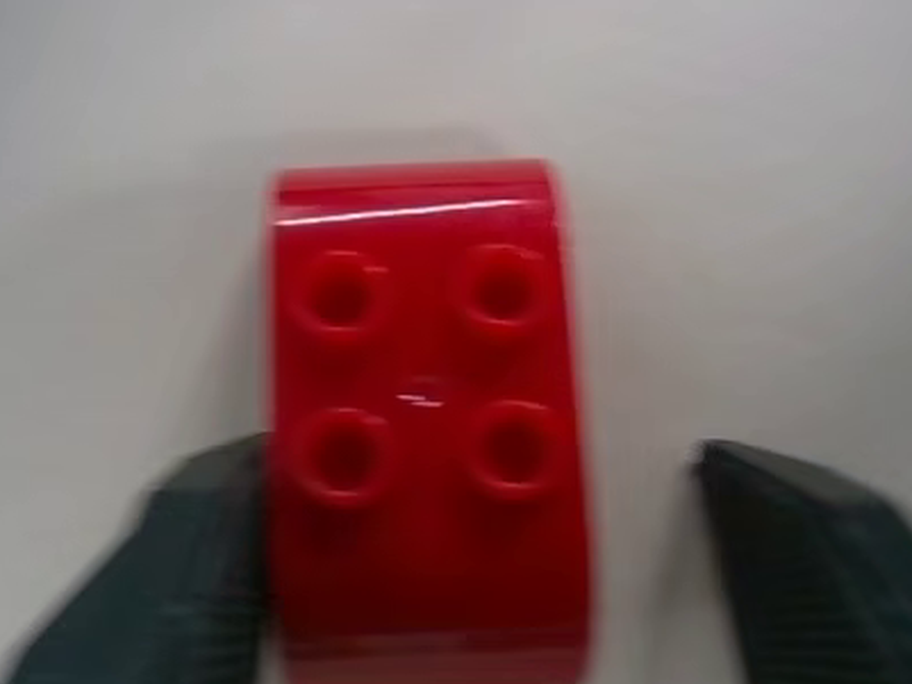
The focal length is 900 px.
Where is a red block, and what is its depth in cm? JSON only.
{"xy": [426, 505], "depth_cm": 8.4}
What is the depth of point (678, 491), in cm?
10.1
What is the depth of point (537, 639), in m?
0.085
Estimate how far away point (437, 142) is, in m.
0.108
